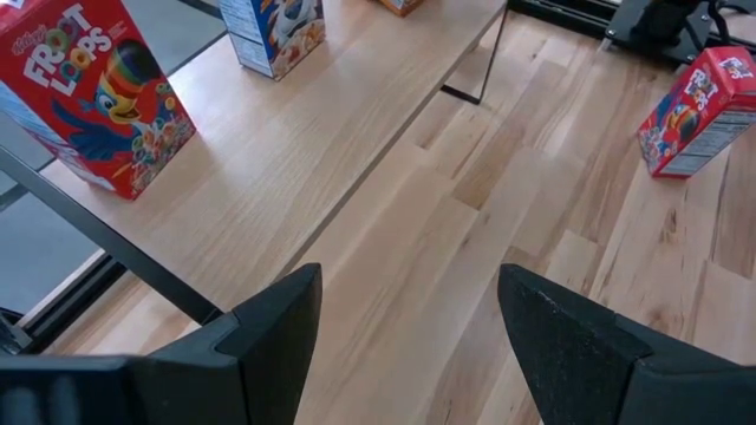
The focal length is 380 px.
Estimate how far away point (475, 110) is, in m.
0.505
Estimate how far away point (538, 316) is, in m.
0.084
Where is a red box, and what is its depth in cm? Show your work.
Location: (88, 96)
Edge pixels: (35, 137), (135, 25)
Apparent span = sqrt((135 - 35)^2 + (137 - 25)^2) = 150 px
Physical span ≈ 8.2 cm
Distance from the camera = focal length * physical span / apparent span = 380 * 8.2 / 150 = 20.8 cm
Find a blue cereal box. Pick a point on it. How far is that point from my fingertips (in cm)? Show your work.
Where the fingertips would meet: pixel (416, 282), depth ≈ 11.0 cm
Blue cereal box: pixel (277, 27), depth ≈ 28.8 cm
Forward = object depth - fingertip depth = 28.8 - 11.0 = 17.8 cm
Right of the fingertips ≈ -8.8 cm
Down from the fingertips ≈ -16.1 cm
Distance = sqrt(forward^2 + right^2 + down^2) = sqrt(17.8^2 + (-8.8)^2 + (-16.1)^2) = 25.6 cm
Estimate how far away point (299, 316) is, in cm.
8.3
